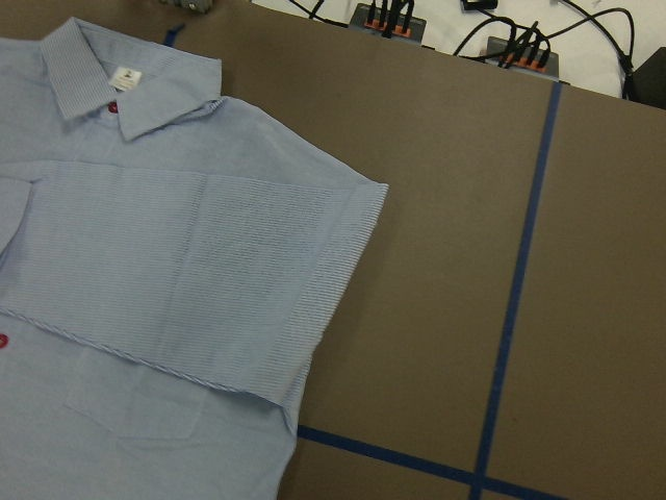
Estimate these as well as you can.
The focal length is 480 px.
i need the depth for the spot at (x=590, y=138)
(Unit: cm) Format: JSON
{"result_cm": 48.8}

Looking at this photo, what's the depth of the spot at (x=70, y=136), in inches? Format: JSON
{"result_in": 18.3}

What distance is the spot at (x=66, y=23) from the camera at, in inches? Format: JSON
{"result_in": 19.2}

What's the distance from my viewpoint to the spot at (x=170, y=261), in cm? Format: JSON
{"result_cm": 43.5}

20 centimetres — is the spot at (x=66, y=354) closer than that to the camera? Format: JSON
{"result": false}

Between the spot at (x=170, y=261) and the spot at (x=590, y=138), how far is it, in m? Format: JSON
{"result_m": 0.430}

